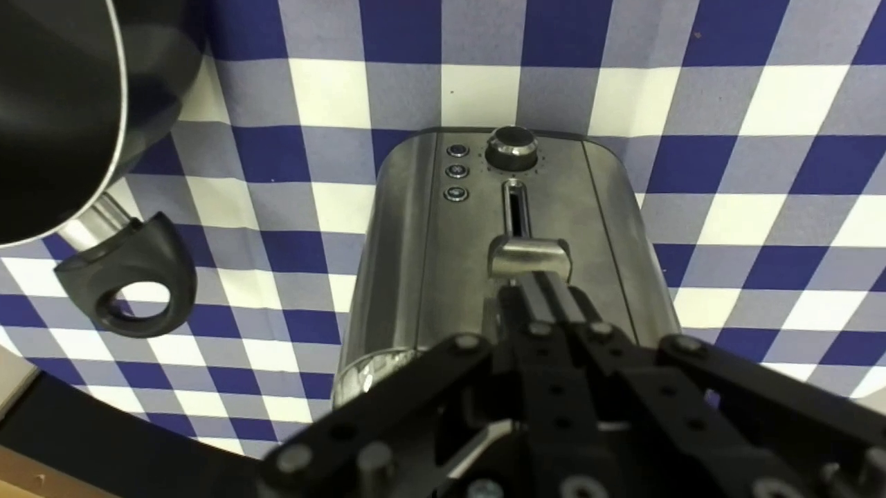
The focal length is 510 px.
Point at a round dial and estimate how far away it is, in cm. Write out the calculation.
Position in the image: (511, 147)
Edge pixels: (486, 148), (537, 148)
Span in the image = 537 - 486 = 51 px
Actual span ≈ 2.5 cm
Distance from the camera = focal length · actual span / span in the image = 510 · 2.5 / 51 = 25.0 cm
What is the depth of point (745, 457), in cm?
7.9
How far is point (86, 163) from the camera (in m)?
0.298
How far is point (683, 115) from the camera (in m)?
0.286
